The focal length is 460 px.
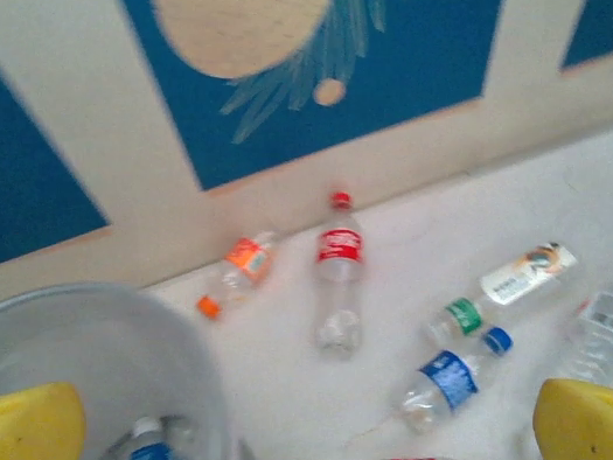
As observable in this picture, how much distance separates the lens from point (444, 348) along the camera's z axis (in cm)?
53.6

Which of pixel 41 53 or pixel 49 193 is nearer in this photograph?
pixel 41 53

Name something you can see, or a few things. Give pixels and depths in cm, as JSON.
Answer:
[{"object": "bin", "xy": [65, 311], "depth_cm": 35.4}]

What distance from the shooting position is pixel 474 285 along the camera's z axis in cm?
56.4

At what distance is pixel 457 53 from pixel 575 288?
1.117 feet

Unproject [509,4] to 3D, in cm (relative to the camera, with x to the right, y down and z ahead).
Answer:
(24.5, -27.3, 55.5)

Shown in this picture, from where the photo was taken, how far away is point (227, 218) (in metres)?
0.656

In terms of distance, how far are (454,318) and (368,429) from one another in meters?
0.163

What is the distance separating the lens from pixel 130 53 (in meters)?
0.443

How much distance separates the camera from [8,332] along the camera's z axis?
35.7 cm

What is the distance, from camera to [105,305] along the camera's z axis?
357 mm

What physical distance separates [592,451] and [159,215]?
0.587 m

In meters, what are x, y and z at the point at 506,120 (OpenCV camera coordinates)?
(0.308, -0.168, 0.710)

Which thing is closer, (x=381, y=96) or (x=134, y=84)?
(x=134, y=84)

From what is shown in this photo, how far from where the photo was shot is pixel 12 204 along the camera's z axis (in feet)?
1.696

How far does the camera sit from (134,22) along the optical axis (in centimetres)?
42.4

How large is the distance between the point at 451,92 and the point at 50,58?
0.483 m

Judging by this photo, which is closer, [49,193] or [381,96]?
[49,193]
